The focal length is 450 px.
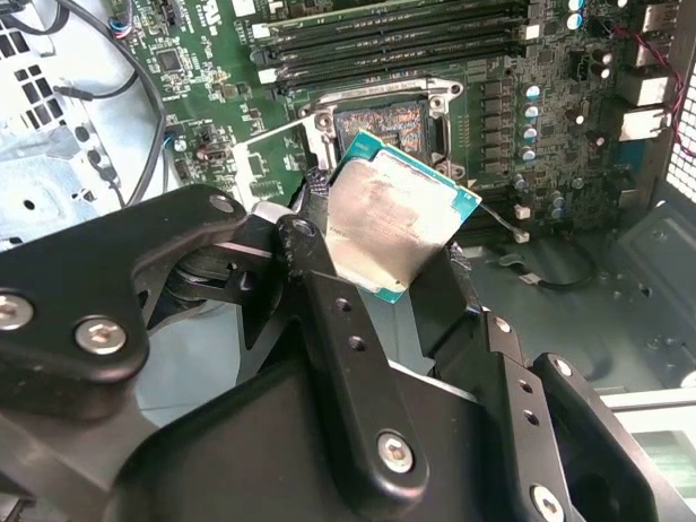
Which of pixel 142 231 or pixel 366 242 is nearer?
pixel 142 231

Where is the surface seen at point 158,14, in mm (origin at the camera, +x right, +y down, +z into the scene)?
(-108, -141, 253)

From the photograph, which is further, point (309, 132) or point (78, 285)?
point (309, 132)

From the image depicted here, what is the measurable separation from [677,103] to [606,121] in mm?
39

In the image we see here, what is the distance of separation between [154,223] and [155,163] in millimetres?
202

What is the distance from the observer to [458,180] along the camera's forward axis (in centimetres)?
30.9

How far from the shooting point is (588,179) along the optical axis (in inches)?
12.03

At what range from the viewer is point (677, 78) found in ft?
0.79

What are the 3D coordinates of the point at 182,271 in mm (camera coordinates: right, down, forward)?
(-37, 2, 100)

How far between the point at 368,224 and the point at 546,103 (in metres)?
0.20

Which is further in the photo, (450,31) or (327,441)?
(450,31)

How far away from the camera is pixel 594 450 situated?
0.09 meters

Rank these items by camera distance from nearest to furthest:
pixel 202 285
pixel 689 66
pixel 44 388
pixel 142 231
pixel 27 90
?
pixel 44 388 → pixel 142 231 → pixel 202 285 → pixel 689 66 → pixel 27 90

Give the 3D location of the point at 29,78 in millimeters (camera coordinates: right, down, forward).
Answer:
(-192, -110, 267)

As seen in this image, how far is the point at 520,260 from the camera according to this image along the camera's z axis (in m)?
0.32

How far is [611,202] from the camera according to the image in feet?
1.01

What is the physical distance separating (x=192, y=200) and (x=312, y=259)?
2.9 centimetres

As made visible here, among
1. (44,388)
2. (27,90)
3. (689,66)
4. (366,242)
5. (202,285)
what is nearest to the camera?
(44,388)

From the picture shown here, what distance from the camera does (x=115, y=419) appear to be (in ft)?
0.20

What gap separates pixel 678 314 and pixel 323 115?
224 millimetres

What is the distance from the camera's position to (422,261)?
0.15 m

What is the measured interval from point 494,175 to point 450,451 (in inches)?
10.29

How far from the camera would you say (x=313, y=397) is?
0.07m
